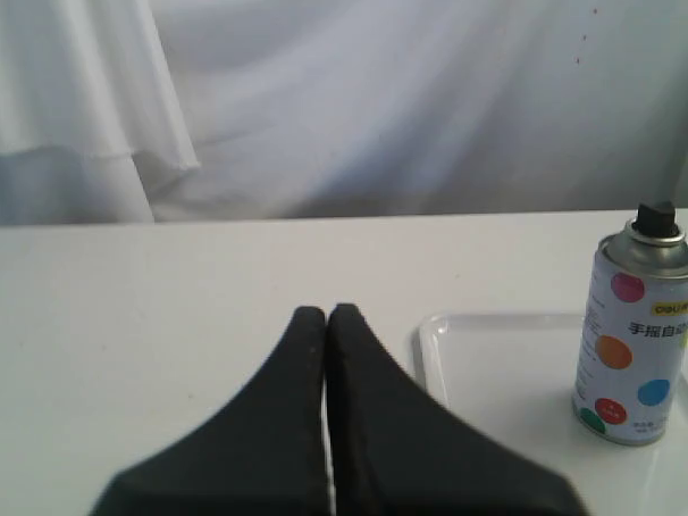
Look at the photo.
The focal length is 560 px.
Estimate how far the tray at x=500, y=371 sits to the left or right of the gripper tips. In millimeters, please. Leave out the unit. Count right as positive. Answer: +141
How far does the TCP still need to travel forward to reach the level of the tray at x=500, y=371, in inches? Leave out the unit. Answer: 11.0
